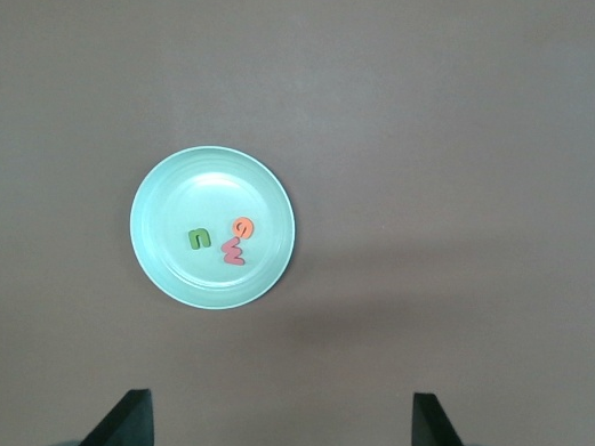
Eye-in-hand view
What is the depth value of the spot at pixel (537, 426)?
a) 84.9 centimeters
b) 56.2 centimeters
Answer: b
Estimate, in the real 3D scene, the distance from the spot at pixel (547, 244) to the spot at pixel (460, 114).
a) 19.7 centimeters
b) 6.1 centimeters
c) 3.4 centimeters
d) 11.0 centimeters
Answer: a
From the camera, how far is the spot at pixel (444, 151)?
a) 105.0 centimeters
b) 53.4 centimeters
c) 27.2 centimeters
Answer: b
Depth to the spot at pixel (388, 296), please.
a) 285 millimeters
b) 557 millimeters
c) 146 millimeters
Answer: b
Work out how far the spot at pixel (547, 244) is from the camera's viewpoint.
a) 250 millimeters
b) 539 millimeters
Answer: b
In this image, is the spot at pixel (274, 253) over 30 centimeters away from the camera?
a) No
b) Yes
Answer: b
